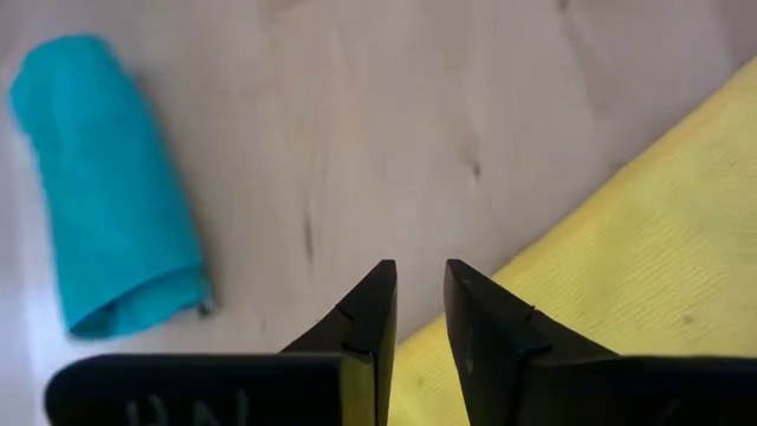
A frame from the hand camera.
Distance from the claw tips to the teal towel located at (124, 237) is estimated at 15.7 centimetres.
The lateral correction needed for the yellow towel located at (640, 271) is to the right.
